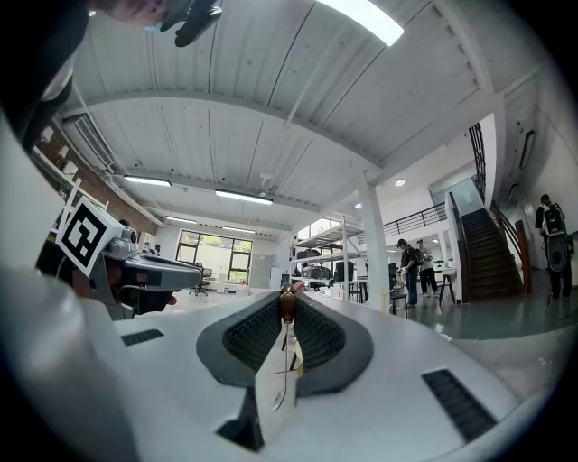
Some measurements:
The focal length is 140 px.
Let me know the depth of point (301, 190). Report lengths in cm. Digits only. 306.8
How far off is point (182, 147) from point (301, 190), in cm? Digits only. 251.6
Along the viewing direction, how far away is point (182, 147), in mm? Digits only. 1797
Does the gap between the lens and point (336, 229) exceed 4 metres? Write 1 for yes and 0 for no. 0
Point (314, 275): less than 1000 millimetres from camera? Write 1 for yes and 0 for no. 0
